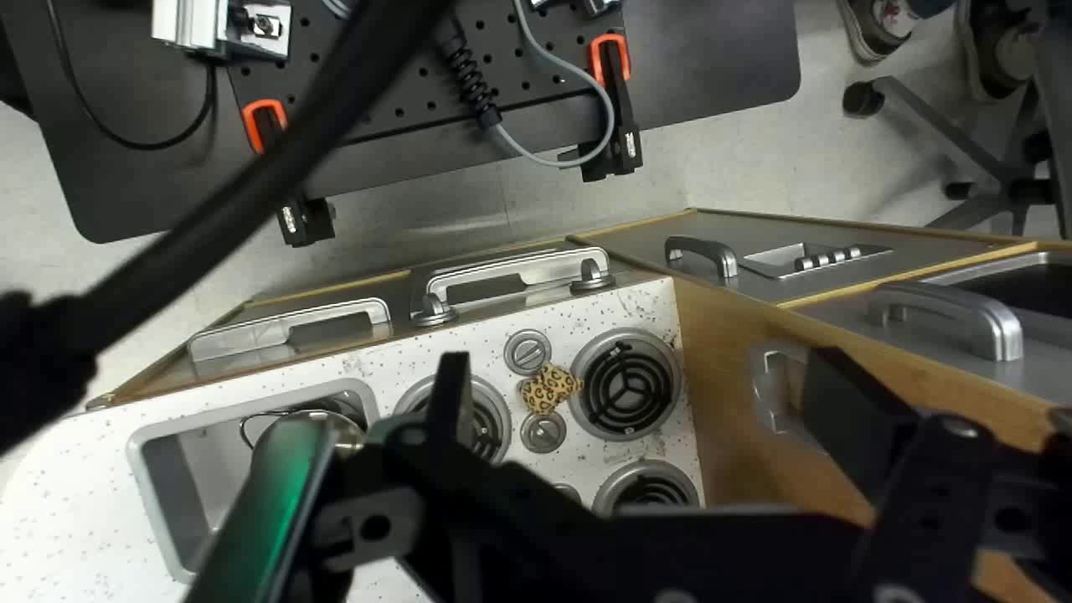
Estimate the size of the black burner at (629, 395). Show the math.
True size ≈ 9.9 cm
Opposite edges: (586, 371), (662, 414)
Apparent size = √((662 - 586)² + (414 - 371)²) = 87 px
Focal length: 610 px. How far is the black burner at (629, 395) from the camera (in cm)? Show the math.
Depth = focal length · true size / apparent size = 610 · 9.9 / 87 = 69.4 cm
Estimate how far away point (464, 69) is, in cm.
55.9
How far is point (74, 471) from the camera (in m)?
0.637
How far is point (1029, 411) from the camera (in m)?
0.307
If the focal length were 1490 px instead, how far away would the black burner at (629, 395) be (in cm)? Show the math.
Depth = focal length · true size / apparent size = 1490 · 9.9 / 87 = 169.6 cm
